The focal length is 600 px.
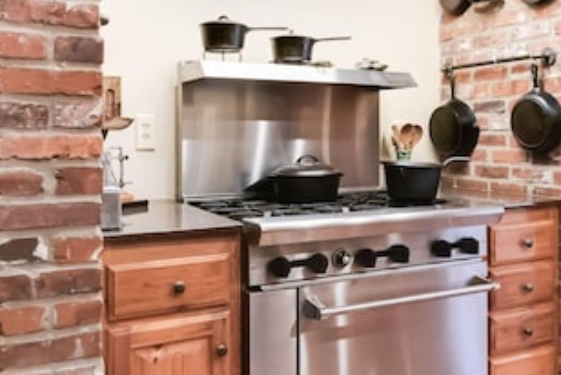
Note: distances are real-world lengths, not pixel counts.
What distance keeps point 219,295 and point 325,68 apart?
41.5 inches

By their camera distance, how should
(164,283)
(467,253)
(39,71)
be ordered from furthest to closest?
(467,253) > (164,283) > (39,71)

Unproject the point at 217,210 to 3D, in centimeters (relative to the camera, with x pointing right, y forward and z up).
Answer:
(-21, 209, -8)

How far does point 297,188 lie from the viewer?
2245 millimetres

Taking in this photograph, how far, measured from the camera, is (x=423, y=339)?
6.78ft

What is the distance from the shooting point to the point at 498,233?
2.18 meters

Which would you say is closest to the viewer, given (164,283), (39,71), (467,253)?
(39,71)

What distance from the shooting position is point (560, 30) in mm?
2260

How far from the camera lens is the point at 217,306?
1.74 metres

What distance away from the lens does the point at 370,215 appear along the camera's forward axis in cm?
189

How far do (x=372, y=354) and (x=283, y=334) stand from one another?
349mm

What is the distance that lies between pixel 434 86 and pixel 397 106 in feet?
0.81

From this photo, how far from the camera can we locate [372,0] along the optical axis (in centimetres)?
279

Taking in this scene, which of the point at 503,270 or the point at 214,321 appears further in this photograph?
the point at 503,270

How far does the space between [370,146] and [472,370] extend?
3.53ft

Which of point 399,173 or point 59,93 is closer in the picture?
point 59,93

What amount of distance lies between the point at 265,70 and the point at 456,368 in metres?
1.29

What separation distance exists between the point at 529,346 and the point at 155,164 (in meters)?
1.62

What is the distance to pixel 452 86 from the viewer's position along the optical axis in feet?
9.35

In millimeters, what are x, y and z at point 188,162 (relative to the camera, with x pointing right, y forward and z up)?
(-359, 2389, 101)

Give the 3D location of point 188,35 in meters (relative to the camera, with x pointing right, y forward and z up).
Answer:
(-0.37, 2.43, 0.62)

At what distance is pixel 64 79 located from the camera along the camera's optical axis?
1.36 metres

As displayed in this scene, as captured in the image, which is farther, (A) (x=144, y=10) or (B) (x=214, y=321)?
(A) (x=144, y=10)
